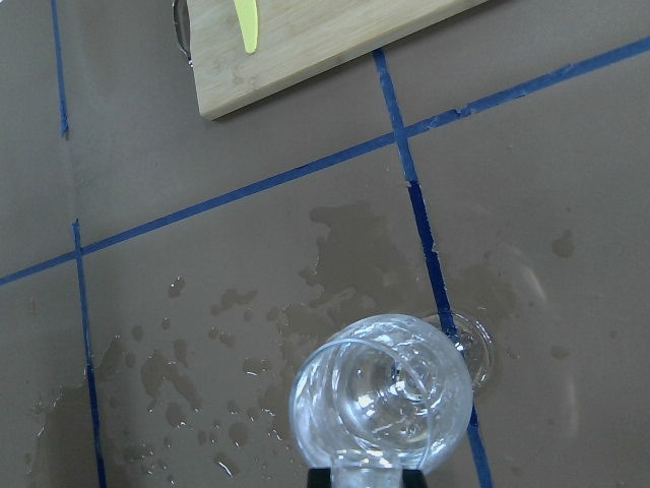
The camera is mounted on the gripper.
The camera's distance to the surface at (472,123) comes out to 378 millimetres.
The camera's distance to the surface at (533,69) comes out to 363 millimetres.
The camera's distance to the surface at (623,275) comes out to 326 millimetres.
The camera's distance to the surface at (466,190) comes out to 375 millimetres.
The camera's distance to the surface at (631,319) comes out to 321 millimetres.
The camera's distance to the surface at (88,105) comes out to 571 millimetres.
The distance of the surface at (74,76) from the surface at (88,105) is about 52 millimetres.
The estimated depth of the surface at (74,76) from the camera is 588 millimetres.
